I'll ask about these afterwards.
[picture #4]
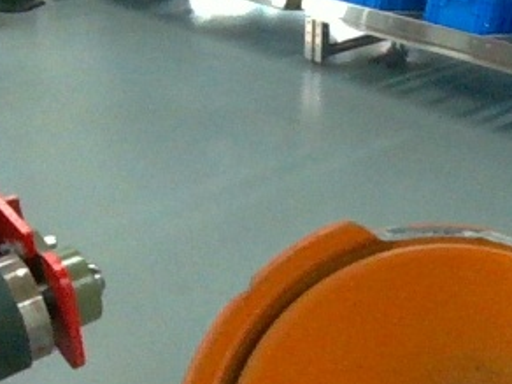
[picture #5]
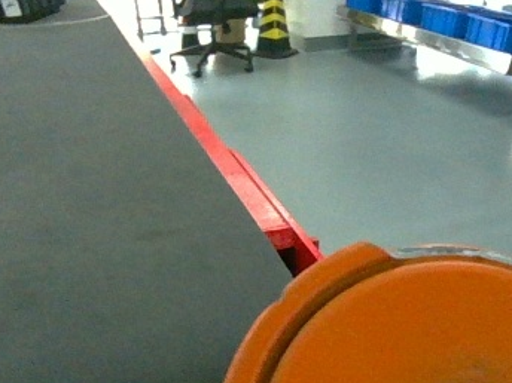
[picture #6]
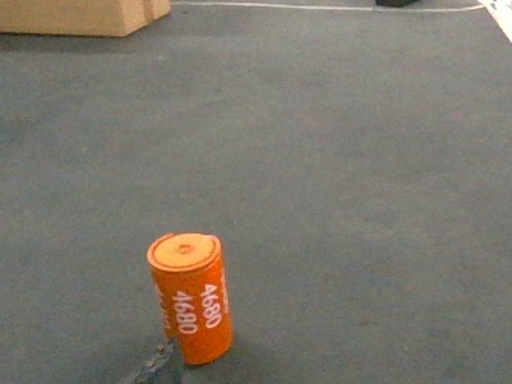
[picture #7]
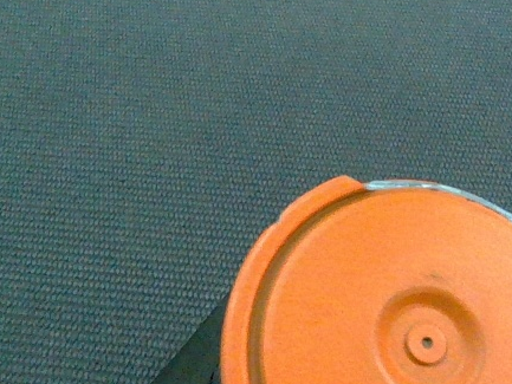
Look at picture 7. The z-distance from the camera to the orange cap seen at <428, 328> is 6.1cm.
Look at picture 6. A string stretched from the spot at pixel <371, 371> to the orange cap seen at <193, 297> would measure 12.6cm.
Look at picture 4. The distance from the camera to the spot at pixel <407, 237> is 7.3cm.
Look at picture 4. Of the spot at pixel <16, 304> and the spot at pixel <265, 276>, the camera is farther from the spot at pixel <16, 304>.
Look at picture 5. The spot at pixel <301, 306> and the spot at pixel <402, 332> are 1.2cm apart.
